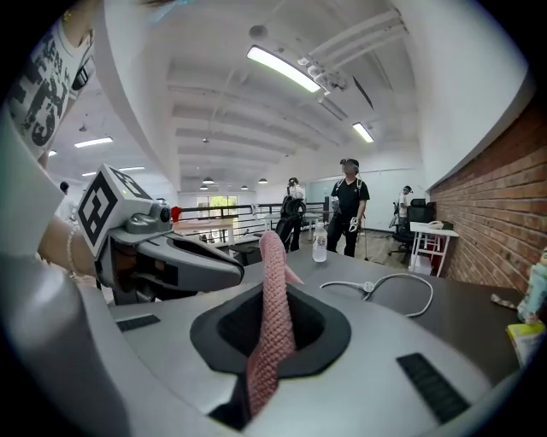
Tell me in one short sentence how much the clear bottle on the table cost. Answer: The photo can't show what the bottle cost.
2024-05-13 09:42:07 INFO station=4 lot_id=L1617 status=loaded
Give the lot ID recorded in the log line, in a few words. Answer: L1617
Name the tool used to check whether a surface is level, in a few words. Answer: A spirit level
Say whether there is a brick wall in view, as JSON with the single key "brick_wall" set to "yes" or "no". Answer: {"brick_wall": "yes"}
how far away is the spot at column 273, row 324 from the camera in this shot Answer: 7cm
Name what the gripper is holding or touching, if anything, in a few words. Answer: A pink, scaly-textured strip-like object
